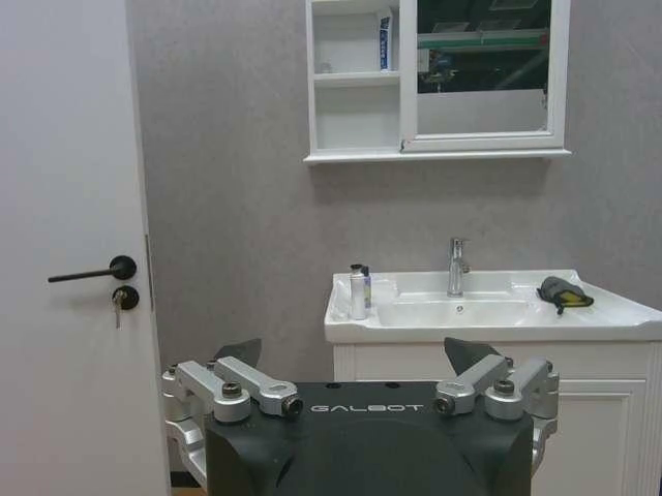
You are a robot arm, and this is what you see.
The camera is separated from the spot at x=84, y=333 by 3 feet.
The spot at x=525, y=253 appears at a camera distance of 4 feet.
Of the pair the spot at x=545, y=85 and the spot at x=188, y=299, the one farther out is the spot at x=188, y=299.
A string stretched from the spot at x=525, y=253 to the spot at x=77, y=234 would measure 4 feet.
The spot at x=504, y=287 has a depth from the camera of 4 feet.
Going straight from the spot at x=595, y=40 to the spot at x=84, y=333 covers 5 feet.
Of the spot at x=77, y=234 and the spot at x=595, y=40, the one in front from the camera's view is the spot at x=77, y=234.
